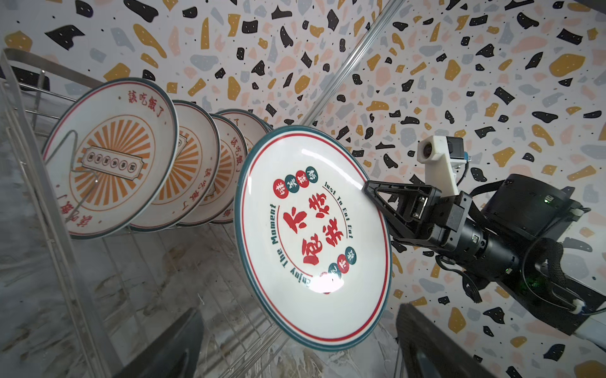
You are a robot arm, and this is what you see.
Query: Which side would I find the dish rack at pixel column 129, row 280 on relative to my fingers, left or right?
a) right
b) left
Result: b)
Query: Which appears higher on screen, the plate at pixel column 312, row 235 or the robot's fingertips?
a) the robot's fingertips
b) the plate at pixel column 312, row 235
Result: b)
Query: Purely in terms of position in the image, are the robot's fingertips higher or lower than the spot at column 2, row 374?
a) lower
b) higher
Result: b)
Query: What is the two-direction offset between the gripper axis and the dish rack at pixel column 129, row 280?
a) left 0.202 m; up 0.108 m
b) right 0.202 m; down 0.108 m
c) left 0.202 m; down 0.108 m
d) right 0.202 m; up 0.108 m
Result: c)
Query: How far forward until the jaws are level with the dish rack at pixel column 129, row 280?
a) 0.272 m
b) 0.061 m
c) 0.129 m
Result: c)
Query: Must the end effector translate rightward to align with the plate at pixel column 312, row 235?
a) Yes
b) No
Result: a)
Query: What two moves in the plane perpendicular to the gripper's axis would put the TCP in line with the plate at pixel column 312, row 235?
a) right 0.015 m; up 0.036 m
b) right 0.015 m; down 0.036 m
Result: b)
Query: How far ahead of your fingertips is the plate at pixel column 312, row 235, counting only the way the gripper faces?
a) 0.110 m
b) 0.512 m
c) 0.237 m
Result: a)
